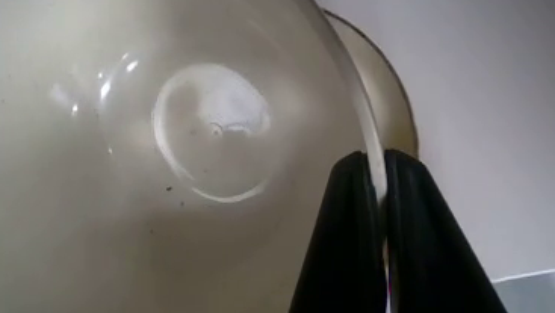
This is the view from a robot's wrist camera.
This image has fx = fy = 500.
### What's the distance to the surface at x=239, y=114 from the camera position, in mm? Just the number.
182

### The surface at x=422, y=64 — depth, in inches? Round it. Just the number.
8

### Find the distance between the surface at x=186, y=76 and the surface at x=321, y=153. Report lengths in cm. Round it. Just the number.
6

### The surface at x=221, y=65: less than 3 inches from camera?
nope

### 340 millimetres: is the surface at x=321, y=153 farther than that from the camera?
nope

